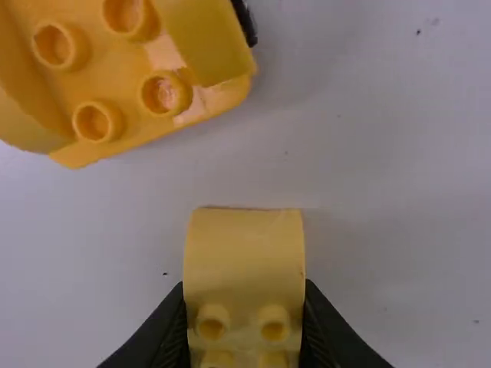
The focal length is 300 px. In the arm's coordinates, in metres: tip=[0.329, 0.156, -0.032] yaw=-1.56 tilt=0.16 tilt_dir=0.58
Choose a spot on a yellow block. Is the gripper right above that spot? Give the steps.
Yellow block: at (244, 258)
Spot straight below the gripper: (248, 297)
Offset right in the image ≈ 0.000 m
Offset up in the image ≈ 0.021 m
Image right, in the arm's axes = (cos(yaw), sin(yaw)) = (cos(-1.56), sin(-1.56)) = (0.011, -1.000)
Image up, in the arm's axes = (-sin(yaw), cos(yaw)) = (1.000, 0.011)
Move = offset right × image right + offset up × image up = 0.000 × (0.011, -1.000) + 0.021 × (1.000, 0.011) = (0.021, 0.000) m
Target = tip + move = (0.329, 0.156) + (0.021, 0.000) = (0.350, 0.156) m
Distance to move = √(0.021² + 0.000²) = 0.021 m
Lined up (within 0.02 m)? 0.021 ≥ 0.02, so no
